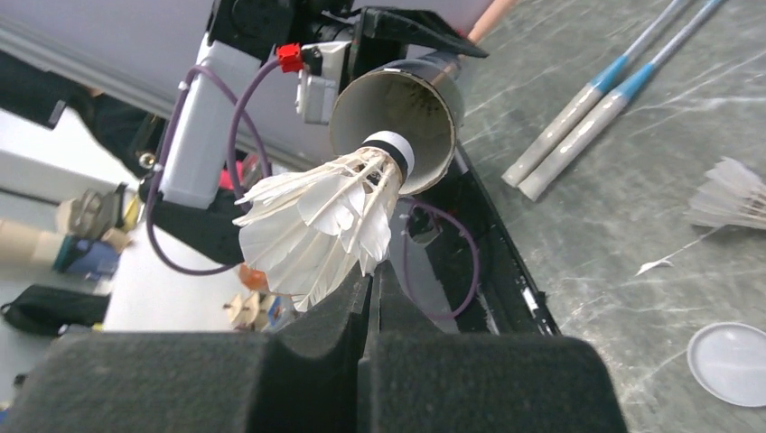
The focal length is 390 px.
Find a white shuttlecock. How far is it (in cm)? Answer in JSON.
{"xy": [727, 203], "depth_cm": 33.1}
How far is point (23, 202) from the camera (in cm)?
274.5
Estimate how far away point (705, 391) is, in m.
0.338
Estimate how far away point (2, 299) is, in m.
2.189
